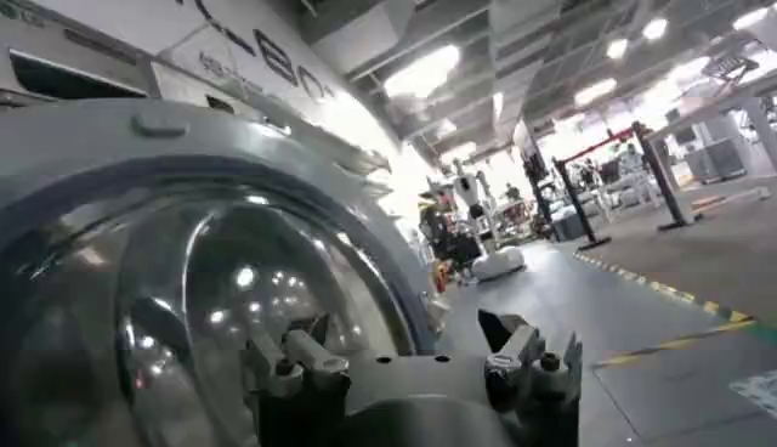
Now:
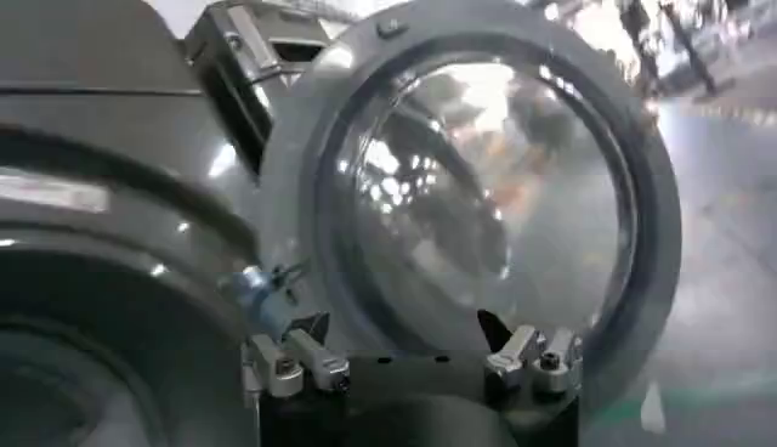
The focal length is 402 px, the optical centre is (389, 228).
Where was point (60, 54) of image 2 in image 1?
out of view
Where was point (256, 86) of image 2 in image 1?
out of view
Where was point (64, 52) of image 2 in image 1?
out of view
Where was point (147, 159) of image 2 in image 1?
out of view
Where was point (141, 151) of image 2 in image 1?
out of view
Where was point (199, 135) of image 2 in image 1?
out of view
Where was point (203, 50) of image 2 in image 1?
out of view
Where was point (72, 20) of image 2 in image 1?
out of view
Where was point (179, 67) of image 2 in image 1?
out of view
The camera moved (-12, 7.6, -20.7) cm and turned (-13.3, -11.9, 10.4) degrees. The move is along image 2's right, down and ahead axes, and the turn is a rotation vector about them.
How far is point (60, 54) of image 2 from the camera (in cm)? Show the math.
In image 1: out of view, so can't triangulate
Depth ≈ 37.9 cm
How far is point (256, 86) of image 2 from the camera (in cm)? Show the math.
In image 1: out of view, so can't triangulate
Depth ≈ 60.4 cm
